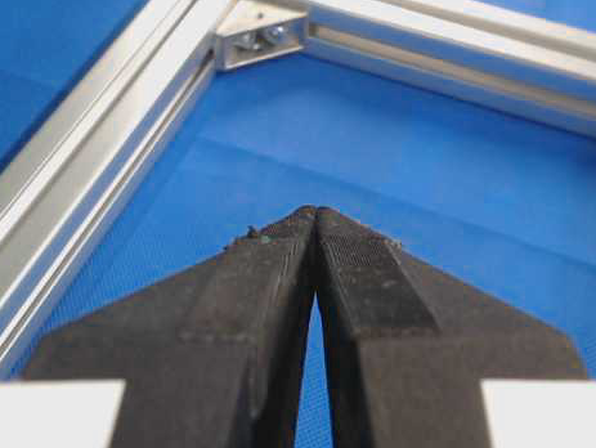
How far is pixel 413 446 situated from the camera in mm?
66

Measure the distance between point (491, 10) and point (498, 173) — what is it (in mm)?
63

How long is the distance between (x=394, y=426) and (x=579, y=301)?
0.717ft

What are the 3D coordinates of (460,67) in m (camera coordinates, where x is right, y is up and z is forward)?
(0.063, 0.061, 0.317)

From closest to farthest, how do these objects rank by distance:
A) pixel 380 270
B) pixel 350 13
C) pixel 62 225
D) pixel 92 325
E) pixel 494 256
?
pixel 92 325 → pixel 380 270 → pixel 62 225 → pixel 494 256 → pixel 350 13

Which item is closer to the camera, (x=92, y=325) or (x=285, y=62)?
(x=92, y=325)

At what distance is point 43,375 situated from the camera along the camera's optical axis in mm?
74

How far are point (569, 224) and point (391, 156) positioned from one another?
0.224 ft

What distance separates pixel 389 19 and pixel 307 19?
34mm

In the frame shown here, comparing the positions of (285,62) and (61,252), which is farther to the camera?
(285,62)

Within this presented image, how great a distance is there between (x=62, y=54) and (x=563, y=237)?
0.689ft

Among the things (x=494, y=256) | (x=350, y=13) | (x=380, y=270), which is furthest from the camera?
(x=350, y=13)

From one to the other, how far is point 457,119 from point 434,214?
51 millimetres

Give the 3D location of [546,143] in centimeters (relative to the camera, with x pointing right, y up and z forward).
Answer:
(9.6, 3.1, 31.4)

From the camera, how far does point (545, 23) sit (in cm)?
30.6

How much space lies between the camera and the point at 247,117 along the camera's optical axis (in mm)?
318

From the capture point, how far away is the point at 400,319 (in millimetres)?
86

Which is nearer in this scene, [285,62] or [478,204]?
[478,204]

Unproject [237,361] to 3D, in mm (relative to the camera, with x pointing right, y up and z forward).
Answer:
(-5, -12, 75)

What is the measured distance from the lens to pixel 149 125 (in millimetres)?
291

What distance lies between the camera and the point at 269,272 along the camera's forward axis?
10.9 centimetres

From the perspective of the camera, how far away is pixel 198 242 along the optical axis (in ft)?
0.917

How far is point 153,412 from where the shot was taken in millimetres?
69
